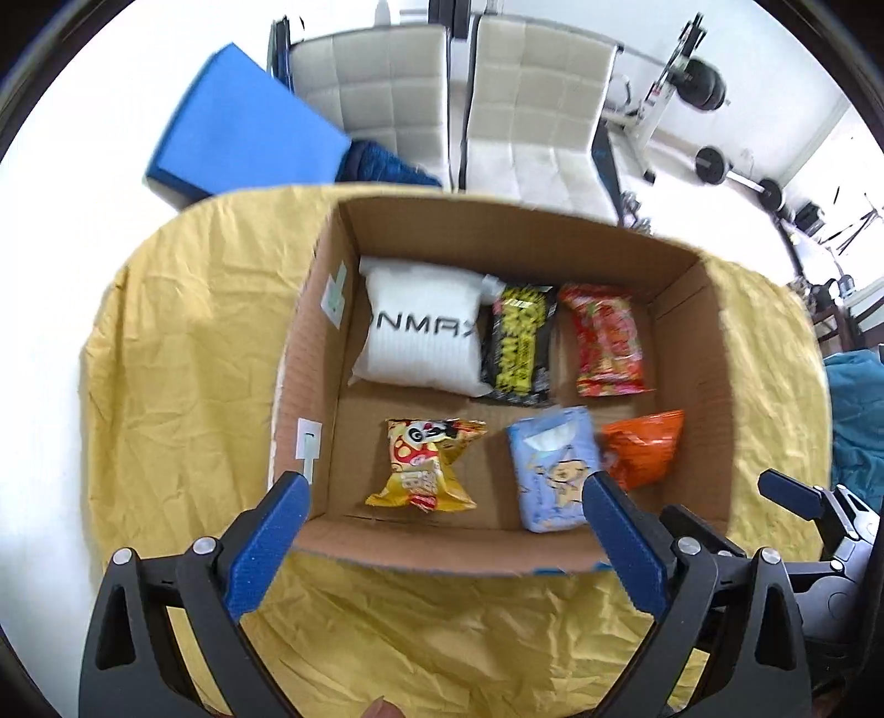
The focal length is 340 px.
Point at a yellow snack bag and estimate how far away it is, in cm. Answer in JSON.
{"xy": [426, 464], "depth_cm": 23.2}
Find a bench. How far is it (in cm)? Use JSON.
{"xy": [643, 120], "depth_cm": 131.3}
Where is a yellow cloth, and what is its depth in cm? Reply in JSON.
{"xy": [194, 332], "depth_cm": 29.7}
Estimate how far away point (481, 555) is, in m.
0.197
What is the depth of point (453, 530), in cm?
26.2
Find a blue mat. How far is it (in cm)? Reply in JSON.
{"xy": [238, 133], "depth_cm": 37.7}
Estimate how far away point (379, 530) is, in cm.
24.1
